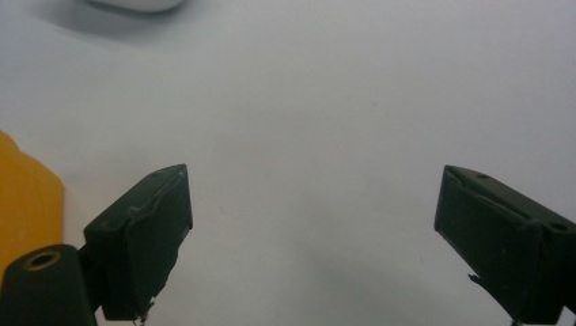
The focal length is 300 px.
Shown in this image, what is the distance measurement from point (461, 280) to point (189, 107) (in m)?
0.184

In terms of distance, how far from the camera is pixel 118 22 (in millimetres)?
246

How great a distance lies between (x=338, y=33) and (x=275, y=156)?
13.5cm

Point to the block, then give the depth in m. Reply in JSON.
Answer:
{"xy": [23, 197], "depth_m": 0.127}

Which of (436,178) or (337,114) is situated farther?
(337,114)

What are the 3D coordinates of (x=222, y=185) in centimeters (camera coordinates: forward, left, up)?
(16.6, 3.7, -1.3)

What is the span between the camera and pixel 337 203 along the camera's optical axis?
161 millimetres

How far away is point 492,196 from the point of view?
0.072 meters

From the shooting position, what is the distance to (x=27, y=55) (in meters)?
0.222

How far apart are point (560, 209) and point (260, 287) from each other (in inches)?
6.65

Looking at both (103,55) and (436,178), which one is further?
(103,55)

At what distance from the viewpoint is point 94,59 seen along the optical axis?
0.221m

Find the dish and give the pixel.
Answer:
(136, 4)

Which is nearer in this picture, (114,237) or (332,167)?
(114,237)

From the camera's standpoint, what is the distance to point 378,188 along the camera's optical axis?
0.548 feet

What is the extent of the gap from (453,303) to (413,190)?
0.192ft

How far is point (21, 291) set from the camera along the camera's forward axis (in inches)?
2.02

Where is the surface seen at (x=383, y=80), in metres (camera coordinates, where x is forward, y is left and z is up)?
(0.216, -0.071, 0.060)

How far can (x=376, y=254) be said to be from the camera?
147mm
